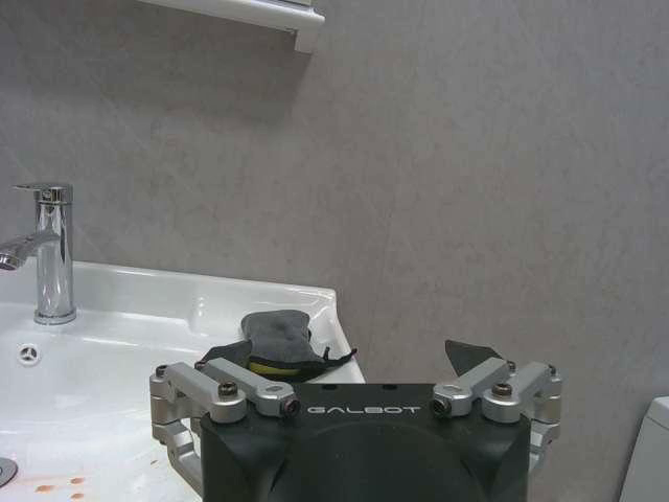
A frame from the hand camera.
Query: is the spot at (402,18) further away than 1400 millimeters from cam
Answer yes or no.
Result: no
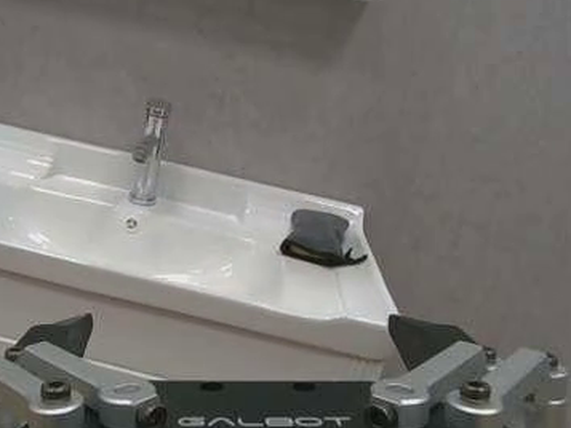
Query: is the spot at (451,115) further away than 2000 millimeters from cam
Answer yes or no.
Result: no
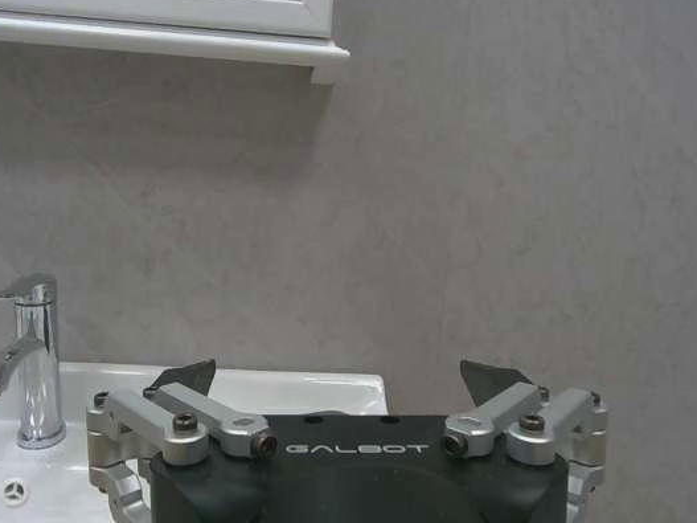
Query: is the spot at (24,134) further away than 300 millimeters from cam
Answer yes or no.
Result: yes
